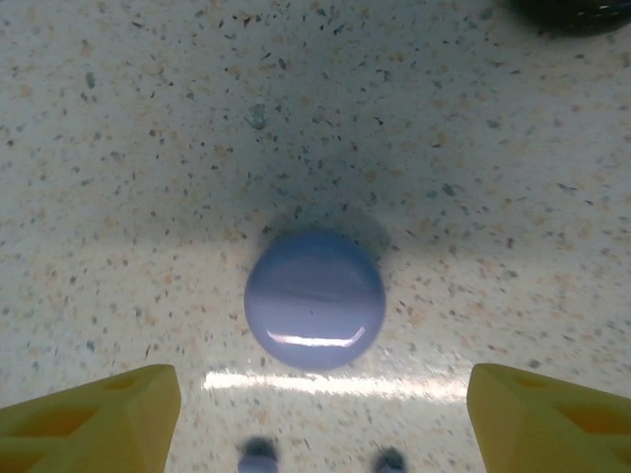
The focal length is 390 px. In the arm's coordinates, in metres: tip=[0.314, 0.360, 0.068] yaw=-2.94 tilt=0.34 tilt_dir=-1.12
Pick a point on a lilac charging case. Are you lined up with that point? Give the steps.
Lilac charging case: pixel (314, 301)
Going straight down, the gripper lands at: (331, 329)
Gap right in the picture ≈ -0.005 m
Gap up in the picture ≈ 0.009 m
Picture right, in the arm's axes = (cos(yaw), sin(yaw)) = (cos(-2.94), sin(-2.94)) = (-0.980, -0.200)
Picture up, in the arm's axes = (-sin(yaw), cos(yaw)) = (0.200, -0.980)
Move = gap right × picture right + gap up × picture up = -0.005 × (-0.980, -0.200) + 0.009 × (0.200, -0.980) = (0.007, -0.008) m
Target = tip + move = (0.314, 0.360) + (0.007, -0.008) = (0.321, 0.352) m
Distance to move = √(0.007² + (-0.008)²) = 0.011 m
Lined up (within 0.02 m)? 0.011 < 0.02, so yes
